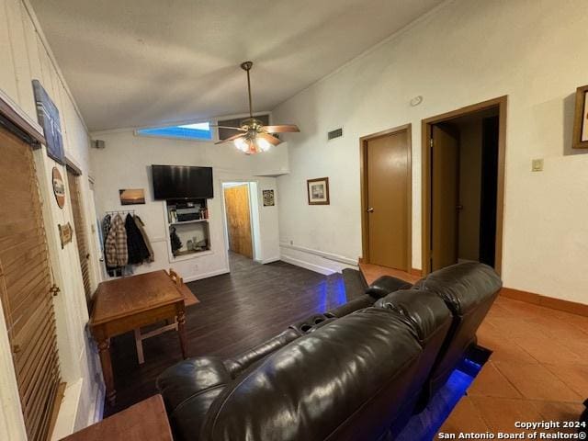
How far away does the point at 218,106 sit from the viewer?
3.82m

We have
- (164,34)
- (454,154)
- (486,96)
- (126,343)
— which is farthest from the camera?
(454,154)

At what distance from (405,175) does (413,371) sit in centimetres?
271

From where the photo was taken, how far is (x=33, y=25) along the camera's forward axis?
1.38 meters

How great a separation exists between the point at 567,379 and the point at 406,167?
2.28 meters

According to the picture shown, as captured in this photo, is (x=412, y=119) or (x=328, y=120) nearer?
(x=412, y=119)

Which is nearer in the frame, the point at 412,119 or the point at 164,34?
the point at 164,34

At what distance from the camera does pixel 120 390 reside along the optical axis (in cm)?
201

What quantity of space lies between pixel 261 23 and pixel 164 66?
97cm

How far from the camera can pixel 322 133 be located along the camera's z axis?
413 centimetres

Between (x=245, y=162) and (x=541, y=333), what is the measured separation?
497 cm

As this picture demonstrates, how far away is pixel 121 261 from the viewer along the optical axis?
148 inches

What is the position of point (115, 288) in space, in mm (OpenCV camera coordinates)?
(-1712, 656, 2334)

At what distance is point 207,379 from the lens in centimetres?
89

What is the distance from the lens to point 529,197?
2133 millimetres

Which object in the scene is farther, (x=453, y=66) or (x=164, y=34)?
(x=453, y=66)

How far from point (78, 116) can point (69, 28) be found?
153cm

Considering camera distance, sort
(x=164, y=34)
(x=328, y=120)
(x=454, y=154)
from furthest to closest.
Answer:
(x=328, y=120) → (x=454, y=154) → (x=164, y=34)

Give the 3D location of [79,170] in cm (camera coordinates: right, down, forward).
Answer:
(-202, -47, 230)

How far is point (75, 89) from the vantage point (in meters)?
2.24

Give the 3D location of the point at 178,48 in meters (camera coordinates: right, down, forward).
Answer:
(-0.98, -1.47, 2.07)

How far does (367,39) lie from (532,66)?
1680 millimetres

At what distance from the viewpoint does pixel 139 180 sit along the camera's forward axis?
414cm
